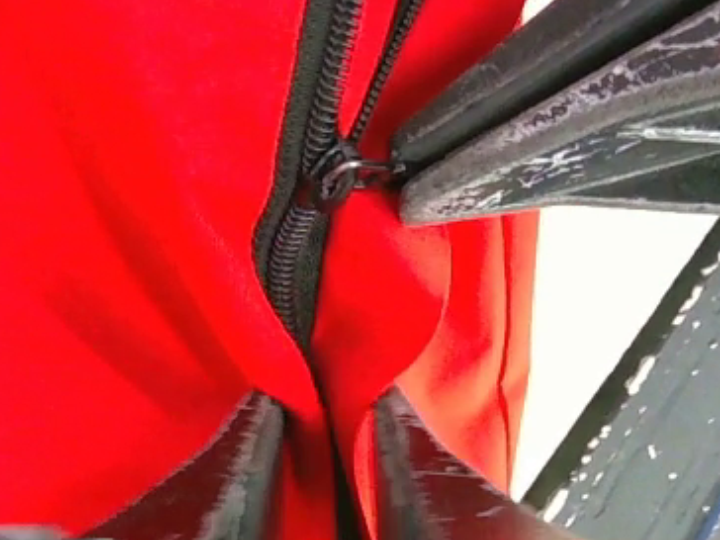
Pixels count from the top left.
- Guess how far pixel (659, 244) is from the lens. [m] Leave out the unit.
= 0.306
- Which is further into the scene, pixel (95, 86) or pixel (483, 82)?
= pixel (95, 86)
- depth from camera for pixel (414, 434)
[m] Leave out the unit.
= 0.117
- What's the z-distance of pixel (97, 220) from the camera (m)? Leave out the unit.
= 0.151
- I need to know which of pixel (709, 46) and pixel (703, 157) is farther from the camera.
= pixel (703, 157)
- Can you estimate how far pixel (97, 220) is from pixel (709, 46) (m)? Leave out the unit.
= 0.110
